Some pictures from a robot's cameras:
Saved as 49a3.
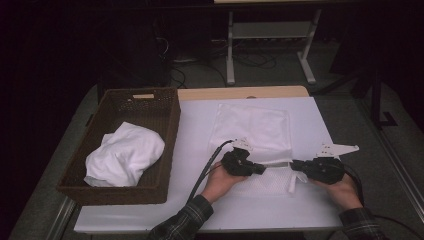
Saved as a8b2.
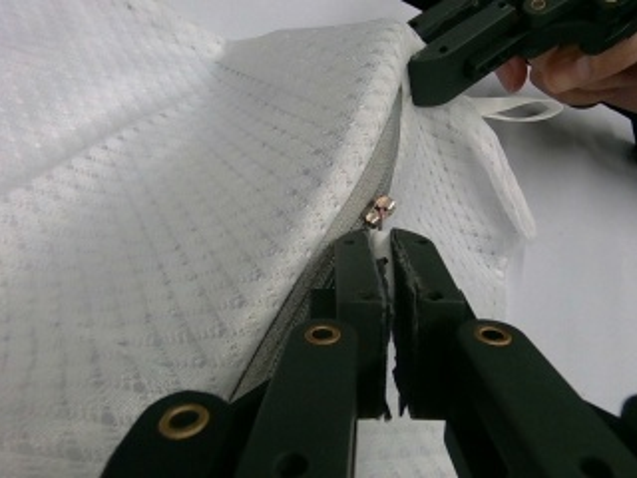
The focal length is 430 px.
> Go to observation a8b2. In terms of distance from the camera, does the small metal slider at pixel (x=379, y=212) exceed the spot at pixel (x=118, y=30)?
No
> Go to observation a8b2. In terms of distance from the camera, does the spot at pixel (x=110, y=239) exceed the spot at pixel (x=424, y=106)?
No
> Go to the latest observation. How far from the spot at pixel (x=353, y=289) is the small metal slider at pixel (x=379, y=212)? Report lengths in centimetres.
4.0
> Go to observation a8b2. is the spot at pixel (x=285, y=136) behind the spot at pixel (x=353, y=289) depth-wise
Yes
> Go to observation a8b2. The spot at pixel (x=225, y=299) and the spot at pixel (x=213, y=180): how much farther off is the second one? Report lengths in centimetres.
3.8
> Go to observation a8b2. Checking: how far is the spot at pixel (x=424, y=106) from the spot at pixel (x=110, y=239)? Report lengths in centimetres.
12.1
